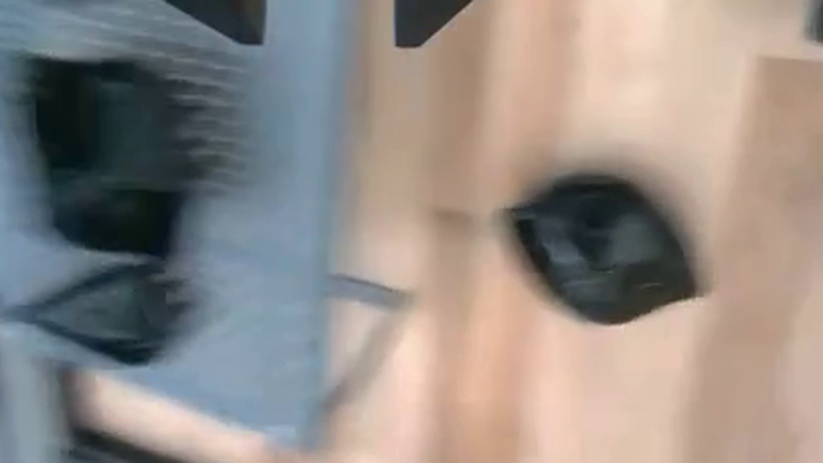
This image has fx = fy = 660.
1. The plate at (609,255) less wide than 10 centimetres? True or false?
True
